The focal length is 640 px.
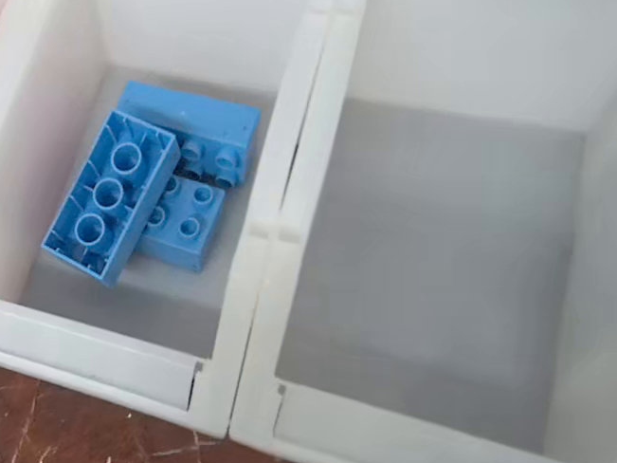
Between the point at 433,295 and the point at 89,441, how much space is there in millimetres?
155

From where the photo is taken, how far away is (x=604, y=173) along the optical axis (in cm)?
31.2

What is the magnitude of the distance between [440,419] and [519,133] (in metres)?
0.13

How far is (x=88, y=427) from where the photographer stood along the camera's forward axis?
0.861 ft

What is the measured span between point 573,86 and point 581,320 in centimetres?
9.1

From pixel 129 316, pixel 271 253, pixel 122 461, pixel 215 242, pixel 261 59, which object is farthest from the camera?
pixel 261 59

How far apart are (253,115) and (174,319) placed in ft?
0.29

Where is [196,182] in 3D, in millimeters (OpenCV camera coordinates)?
(-50, -20, 292)

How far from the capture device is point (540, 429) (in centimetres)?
28.4

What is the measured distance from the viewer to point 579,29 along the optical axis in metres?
0.30

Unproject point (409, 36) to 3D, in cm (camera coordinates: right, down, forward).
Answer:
(3.4, -7.3, 30.9)

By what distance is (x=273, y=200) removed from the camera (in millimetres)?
228

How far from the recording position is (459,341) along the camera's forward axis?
0.29 m

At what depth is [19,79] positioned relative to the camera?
0.24 m

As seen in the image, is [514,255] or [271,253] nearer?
[271,253]

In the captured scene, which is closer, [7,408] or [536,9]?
[7,408]

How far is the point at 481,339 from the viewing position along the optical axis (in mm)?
297

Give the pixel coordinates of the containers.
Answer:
(308, 73)
